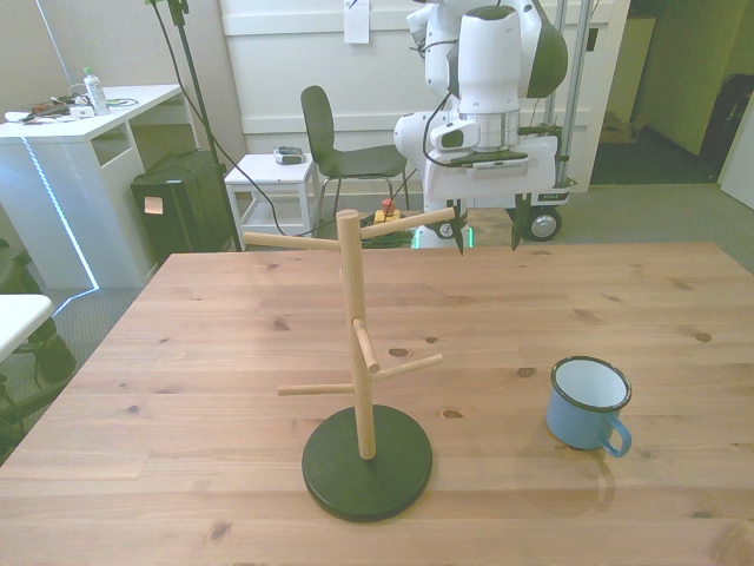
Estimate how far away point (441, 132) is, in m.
0.669
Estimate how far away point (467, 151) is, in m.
0.674
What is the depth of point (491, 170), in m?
0.696
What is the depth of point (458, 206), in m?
0.729
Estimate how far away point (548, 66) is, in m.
0.681
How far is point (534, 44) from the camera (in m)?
0.678
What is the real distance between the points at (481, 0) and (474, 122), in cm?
30.0
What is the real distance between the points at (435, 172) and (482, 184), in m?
0.075
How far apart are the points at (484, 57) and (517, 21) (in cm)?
5.8
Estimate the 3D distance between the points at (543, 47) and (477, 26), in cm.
13.5
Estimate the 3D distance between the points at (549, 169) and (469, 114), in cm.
15.0
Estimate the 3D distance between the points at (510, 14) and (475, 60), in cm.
6.7
